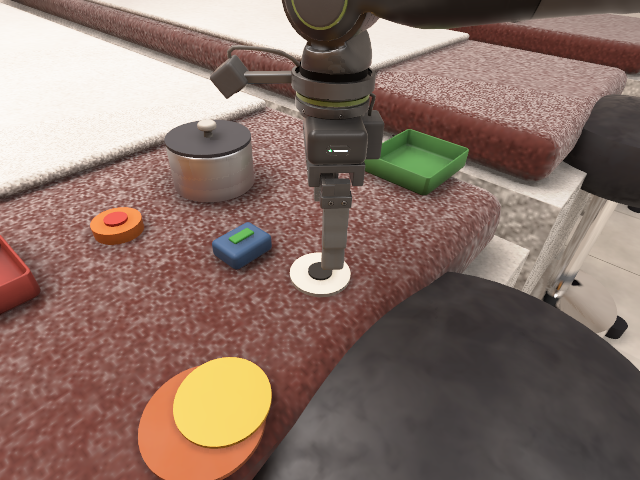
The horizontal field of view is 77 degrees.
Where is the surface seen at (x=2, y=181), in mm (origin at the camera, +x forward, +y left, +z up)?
(567, 446, 82)

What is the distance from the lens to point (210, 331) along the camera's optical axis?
0.40 metres

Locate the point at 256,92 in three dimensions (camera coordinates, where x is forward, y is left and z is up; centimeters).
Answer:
(128.3, 20.2, 46.8)

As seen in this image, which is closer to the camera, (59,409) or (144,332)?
(59,409)

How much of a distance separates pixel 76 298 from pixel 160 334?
0.11 metres

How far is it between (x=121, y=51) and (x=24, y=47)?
0.27 meters

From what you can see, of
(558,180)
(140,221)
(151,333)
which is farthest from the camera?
(558,180)

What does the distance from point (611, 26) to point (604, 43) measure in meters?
0.33

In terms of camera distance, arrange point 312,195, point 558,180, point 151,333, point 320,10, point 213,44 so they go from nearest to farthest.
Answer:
point 320,10 < point 151,333 < point 312,195 < point 558,180 < point 213,44

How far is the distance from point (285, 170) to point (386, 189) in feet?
0.55

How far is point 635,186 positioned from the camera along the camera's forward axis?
871 mm

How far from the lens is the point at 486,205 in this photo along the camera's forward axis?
609 mm

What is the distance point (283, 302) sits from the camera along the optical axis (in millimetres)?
435

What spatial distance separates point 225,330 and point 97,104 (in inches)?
25.35

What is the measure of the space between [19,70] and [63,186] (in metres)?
0.58

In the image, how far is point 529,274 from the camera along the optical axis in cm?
91.8

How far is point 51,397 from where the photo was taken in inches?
13.44

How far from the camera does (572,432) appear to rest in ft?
1.09

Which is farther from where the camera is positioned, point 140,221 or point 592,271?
point 592,271

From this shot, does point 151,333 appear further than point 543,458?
Yes

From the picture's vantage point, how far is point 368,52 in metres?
0.32

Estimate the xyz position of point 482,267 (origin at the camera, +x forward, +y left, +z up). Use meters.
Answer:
(0.657, -0.264, -0.045)

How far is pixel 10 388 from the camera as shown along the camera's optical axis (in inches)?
13.65
